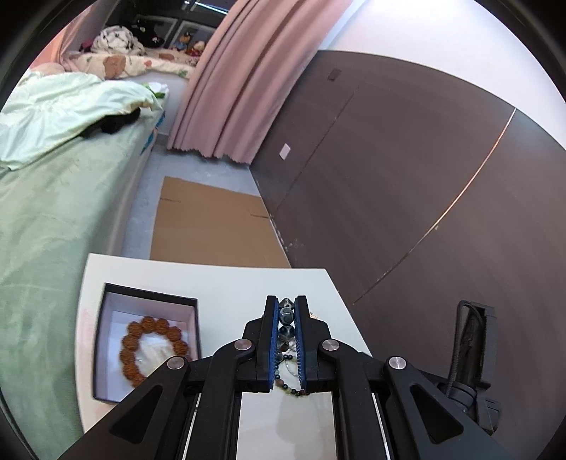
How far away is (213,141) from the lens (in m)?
1.375

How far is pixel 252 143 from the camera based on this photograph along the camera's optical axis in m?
1.530

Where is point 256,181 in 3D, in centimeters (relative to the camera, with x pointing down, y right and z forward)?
(-48.6, -21.3, 158.6)

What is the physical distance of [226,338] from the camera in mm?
252

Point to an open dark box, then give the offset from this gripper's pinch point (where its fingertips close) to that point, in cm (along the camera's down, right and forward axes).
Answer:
(106, 318), offset (3.9, -18.2, 2.7)

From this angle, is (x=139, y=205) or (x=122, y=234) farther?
(x=139, y=205)

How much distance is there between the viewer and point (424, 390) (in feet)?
0.155

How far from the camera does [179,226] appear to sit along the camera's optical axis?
937 millimetres

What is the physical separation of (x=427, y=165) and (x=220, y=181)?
4.019 feet

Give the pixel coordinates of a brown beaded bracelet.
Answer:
[152, 345]

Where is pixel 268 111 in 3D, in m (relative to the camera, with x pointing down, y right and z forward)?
(-0.977, -0.118, 1.368)

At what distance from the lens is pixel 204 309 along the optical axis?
0.266 metres

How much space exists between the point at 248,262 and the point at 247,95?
1112 mm

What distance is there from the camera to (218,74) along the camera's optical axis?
1016mm

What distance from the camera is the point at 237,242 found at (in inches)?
41.76

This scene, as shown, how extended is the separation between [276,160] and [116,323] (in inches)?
54.58

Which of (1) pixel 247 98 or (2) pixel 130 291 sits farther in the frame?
(1) pixel 247 98

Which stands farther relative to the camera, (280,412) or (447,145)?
(447,145)

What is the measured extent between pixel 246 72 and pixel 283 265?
124.9 cm

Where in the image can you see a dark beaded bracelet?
(287, 317)
